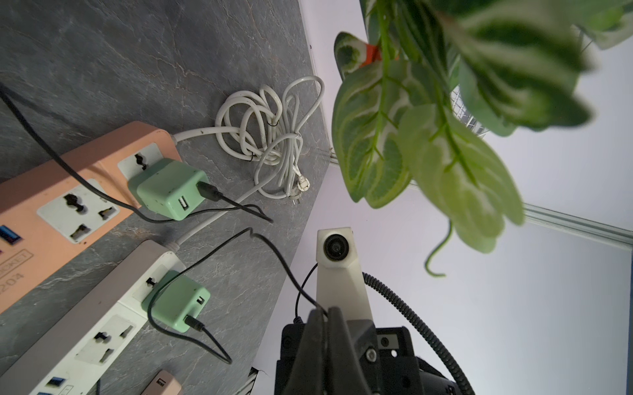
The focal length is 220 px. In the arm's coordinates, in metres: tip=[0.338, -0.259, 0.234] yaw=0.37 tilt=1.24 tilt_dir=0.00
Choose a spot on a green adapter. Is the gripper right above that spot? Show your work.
Green adapter: at (178, 301)
Going straight down, the gripper lands at: (48, 203)
Gap right in the picture ≈ -0.003 m
Gap up in the picture ≈ -0.121 m
Picture right, in the arm's axes = (cos(yaw), sin(yaw)) = (cos(0.37), sin(0.37)) = (0.932, 0.362)
Picture up, in the arm's axes = (-sin(yaw), cos(yaw)) = (-0.362, 0.932)
Move = gap right × picture right + gap up × picture up = -0.003 × (0.932, 0.362) + (-0.121) × (-0.362, 0.932) = (0.041, -0.114) m
Goal = tip + move = (0.338, -0.259) + (0.041, -0.114) = (0.379, -0.373) m
Distance to move = √(0.041² + (-0.114)²) = 0.121 m
Lined up (within 0.02 m)? 0.121 ≥ 0.02, so no
